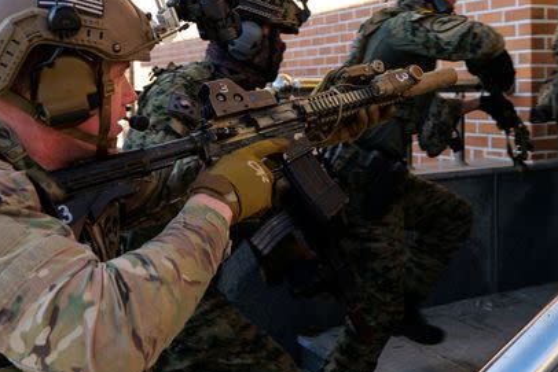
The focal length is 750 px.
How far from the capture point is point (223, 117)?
2.13 m

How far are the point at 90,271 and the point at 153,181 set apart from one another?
0.84 m

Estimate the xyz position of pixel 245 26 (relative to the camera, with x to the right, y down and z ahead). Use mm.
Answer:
(-125, -598, 2776)

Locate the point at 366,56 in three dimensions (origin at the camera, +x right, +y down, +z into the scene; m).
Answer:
(0.39, -0.58, 3.32)

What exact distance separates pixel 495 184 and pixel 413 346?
112cm

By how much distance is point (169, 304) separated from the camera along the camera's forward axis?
1.36m

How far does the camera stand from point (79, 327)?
1231mm

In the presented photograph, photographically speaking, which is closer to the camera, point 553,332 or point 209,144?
point 553,332

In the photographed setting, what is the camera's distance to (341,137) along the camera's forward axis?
267 centimetres

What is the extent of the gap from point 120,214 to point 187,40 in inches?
303

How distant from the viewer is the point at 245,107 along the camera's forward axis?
86.0 inches

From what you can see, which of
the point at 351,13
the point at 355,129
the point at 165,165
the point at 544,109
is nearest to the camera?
the point at 165,165

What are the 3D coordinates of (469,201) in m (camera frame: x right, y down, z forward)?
(1.07, 0.08, 4.16)

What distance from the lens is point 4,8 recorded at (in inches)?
61.8

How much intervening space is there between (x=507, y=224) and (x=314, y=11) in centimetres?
306

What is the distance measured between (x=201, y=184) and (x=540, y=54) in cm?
321

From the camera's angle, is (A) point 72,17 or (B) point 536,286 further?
(B) point 536,286

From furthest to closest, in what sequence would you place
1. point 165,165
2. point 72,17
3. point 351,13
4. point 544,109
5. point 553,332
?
point 351,13
point 544,109
point 165,165
point 72,17
point 553,332

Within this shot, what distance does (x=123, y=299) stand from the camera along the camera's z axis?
1302mm

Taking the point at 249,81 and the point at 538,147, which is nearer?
the point at 249,81

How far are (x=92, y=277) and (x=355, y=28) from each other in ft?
16.1

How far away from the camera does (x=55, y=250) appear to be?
1.29 m

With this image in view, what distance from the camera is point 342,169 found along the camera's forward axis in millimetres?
3263
